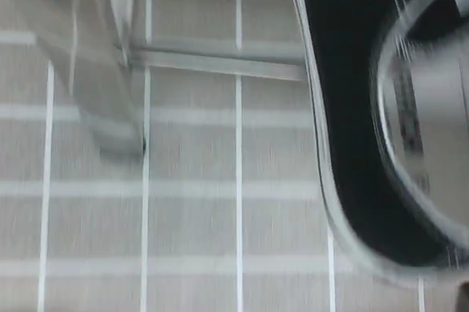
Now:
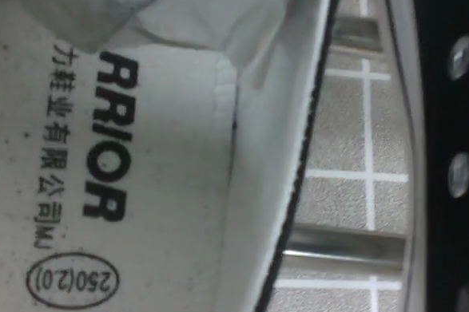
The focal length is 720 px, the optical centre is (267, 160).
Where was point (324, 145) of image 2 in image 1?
hidden
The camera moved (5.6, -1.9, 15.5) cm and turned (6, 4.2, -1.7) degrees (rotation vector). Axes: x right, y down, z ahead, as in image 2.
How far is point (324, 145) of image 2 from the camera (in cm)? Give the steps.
Match in image 1: hidden, so can't triangulate
Estimated depth ≈ 26.6 cm
